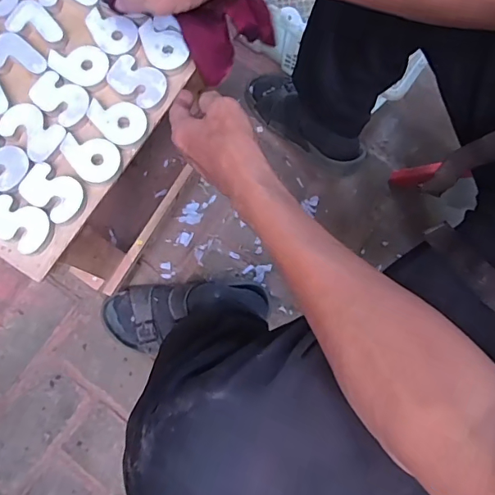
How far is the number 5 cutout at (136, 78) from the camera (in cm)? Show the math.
Endpoints: (112, 65), (164, 97)
Physical span ≈ 6.3 cm
Span in the image = sqrt((164 - 112)^2 + (97 - 65)^2) = 61 px
Focal length ≈ 460 px
Distance from the camera = focal length * physical span / span in the image = 460 * 6.3 / 61 = 47.5 cm
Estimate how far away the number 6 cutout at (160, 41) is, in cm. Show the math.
Endpoints: (153, 18), (173, 71)
Physical span ≈ 6.0 cm
Span in the image = sqrt((173 - 153)^2 + (71 - 18)^2) = 57 px
Distance from the camera = focal length * physical span / span in the image = 460 * 6.0 / 57 = 48.4 cm
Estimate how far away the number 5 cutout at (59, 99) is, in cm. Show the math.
Endpoints: (36, 80), (84, 116)
Physical span ≈ 6.1 cm
Span in the image = sqrt((84 - 36)^2 + (116 - 80)^2) = 60 px
Distance from the camera = focal length * physical span / span in the image = 460 * 6.1 / 60 = 46.8 cm
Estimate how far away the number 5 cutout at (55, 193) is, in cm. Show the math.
Endpoints: (28, 172), (79, 212)
Physical span ≈ 6.2 cm
Span in the image = sqrt((79 - 28)^2 + (212 - 172)^2) = 65 px
Distance from the camera = focal length * physical span / span in the image = 460 * 6.2 / 65 = 43.9 cm
